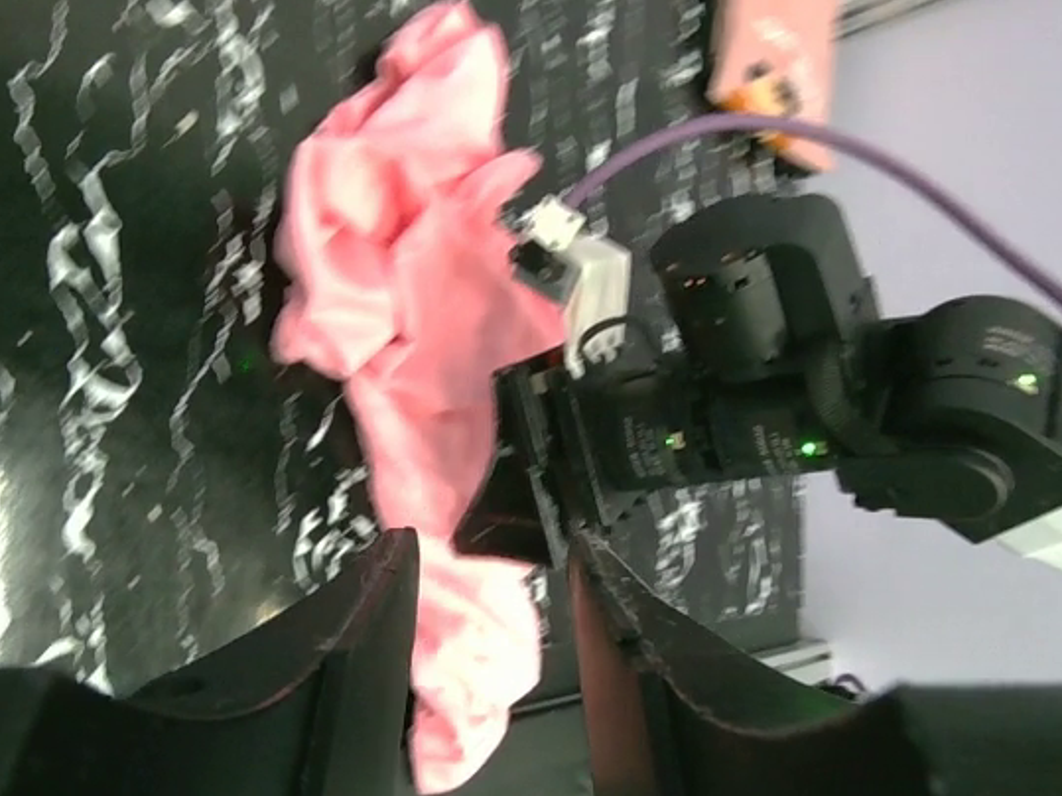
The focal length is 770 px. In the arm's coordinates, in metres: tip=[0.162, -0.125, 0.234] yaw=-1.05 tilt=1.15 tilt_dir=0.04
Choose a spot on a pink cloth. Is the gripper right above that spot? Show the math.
Pink cloth: at (406, 306)
Spot straight below the gripper: (81, 527)
Offset right in the image ~ 0.127 m
Offset up in the image ~ 0.108 m
Image right, in the arm's axes = (cos(yaw), sin(yaw)) = (cos(-1.05), sin(-1.05)) = (0.498, -0.867)
Image up, in the arm's axes = (-sin(yaw), cos(yaw)) = (0.867, 0.498)
Move = offset right * image right + offset up * image up = 0.127 * (0.498, -0.867) + 0.108 * (0.867, 0.498) = (0.157, -0.056) m
Target = tip + move = (0.162, -0.125) + (0.157, -0.056) = (0.319, -0.181) m
Length of the move = sqrt(0.157**2 + (-0.056)**2) = 0.167 m
Lined up (within 0.02 m)? 0.167 >= 0.02, so no
